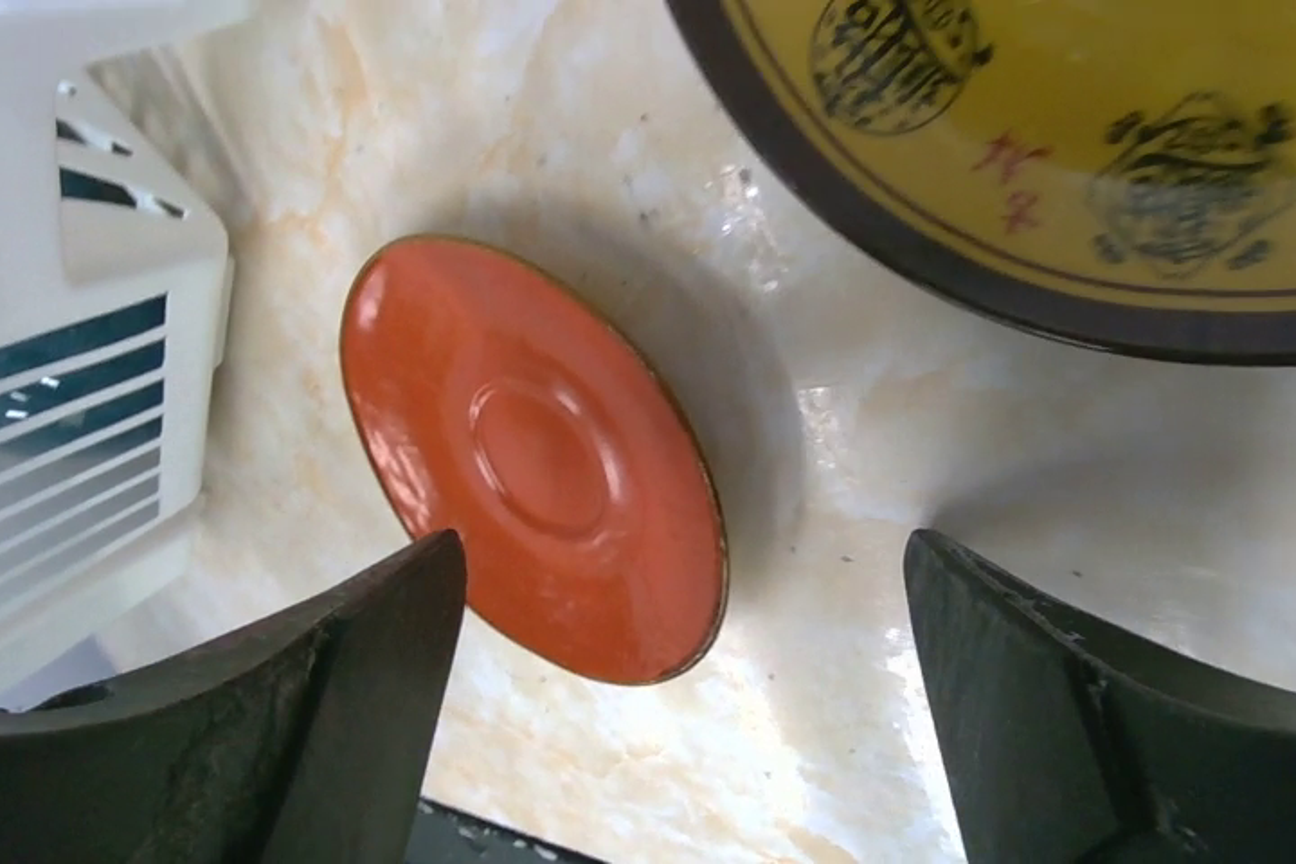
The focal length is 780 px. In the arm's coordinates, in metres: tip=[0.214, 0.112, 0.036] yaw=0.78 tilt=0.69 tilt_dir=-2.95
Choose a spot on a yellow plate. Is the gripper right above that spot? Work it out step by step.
Yellow plate: at (1152, 171)
Going straight down, the gripper lands at: (712, 521)
Offset right in the picture ≈ 0.060 m
Offset up in the picture ≈ 0.072 m
Picture right, in the arm's axes = (cos(yaw), sin(yaw)) = (cos(0.78), sin(0.78)) = (0.711, 0.703)
Picture up, in the arm's axes = (-sin(yaw), cos(yaw)) = (-0.703, 0.711)
Move = offset right * picture right + offset up * picture up = 0.060 * (0.711, 0.703) + 0.072 * (-0.703, 0.711) = (-0.008, 0.093) m
New position = tip + move = (0.214, 0.112) + (-0.008, 0.093) = (0.206, 0.205) m
Length of the move = sqrt((-0.008)^2 + 0.093^2) = 0.093 m
Lined up (within 0.02 m)? 0.093 >= 0.02, so no
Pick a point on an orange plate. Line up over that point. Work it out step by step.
Orange plate: at (522, 431)
Going straight down, the gripper lands at: (712, 521)
Offset right in the picture ≈ -0.057 m
Offset up in the picture ≈ 0.000 m
Picture right, in the arm's axes = (cos(yaw), sin(yaw)) = (cos(0.78), sin(0.78)) = (0.711, 0.703)
Picture up, in the arm's axes = (-sin(yaw), cos(yaw)) = (-0.703, 0.711)
Move = offset right * picture right + offset up * picture up = -0.057 * (0.711, 0.703) + 0.000 * (-0.703, 0.711) = (-0.041, -0.040) m
New position = tip + move = (0.214, 0.112) + (-0.041, -0.040) = (0.173, 0.072) m
Length of the move = sqrt((-0.041)^2 + (-0.040)^2) = 0.057 m
Lined up before the move (within 0.02 m)? 0.057 >= 0.02, so no
